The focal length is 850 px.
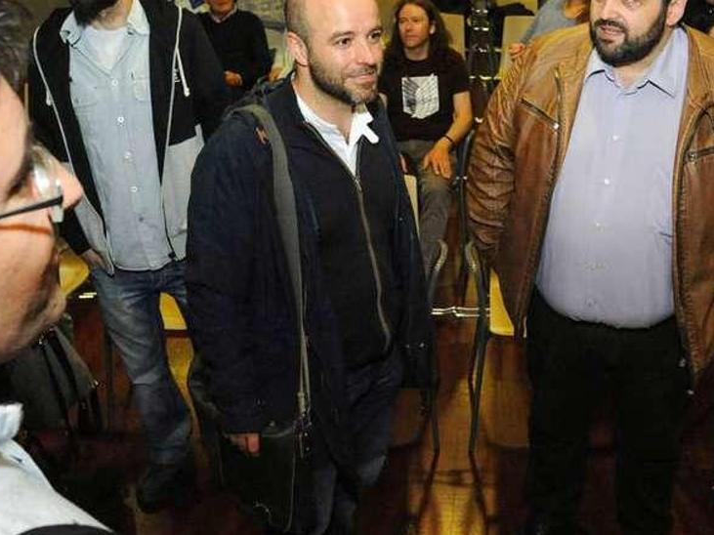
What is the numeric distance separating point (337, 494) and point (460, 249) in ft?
8.17

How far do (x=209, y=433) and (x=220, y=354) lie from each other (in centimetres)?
33

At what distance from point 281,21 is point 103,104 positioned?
3.56m

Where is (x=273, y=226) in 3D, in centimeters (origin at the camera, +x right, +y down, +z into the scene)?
(-18, -9, 190)

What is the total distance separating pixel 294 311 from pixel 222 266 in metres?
0.19

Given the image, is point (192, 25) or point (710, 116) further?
point (192, 25)

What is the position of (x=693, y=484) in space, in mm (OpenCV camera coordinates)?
(1178, 762, 2895)

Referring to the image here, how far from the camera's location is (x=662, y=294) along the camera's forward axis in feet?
7.17

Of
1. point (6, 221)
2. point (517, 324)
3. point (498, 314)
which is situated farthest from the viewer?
point (498, 314)

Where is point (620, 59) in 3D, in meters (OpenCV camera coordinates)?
(0.66, -0.52, 2.08)

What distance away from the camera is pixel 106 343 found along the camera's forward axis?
10.7ft

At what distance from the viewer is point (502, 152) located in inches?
92.1

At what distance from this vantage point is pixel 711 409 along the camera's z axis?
3331mm

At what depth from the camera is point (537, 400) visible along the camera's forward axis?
2.49 meters

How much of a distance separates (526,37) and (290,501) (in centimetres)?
344

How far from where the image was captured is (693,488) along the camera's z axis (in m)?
2.88

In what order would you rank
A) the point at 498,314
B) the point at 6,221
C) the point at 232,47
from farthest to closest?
the point at 232,47 → the point at 498,314 → the point at 6,221

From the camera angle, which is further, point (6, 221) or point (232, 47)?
point (232, 47)

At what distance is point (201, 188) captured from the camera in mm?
1905

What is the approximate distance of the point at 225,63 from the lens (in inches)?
198

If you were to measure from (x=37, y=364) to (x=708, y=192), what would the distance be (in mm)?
1616

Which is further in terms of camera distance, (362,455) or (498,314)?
(498,314)

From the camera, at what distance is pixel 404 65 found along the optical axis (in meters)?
4.35
